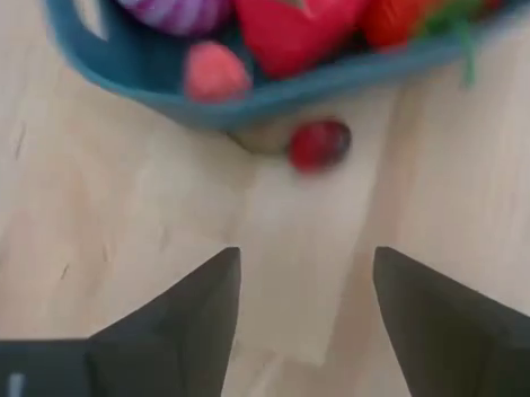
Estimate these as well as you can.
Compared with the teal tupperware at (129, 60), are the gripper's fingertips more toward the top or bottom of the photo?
bottom

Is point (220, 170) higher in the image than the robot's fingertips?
yep

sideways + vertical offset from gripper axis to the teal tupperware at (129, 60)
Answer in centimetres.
left 6.3 cm, up 5.6 cm

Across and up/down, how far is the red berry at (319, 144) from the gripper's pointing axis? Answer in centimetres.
right 0.4 cm, up 2.7 cm

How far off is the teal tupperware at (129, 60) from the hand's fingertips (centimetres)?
9.4 cm

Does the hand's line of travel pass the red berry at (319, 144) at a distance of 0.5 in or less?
nope

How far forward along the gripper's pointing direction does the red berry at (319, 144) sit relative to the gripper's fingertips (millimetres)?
32 mm

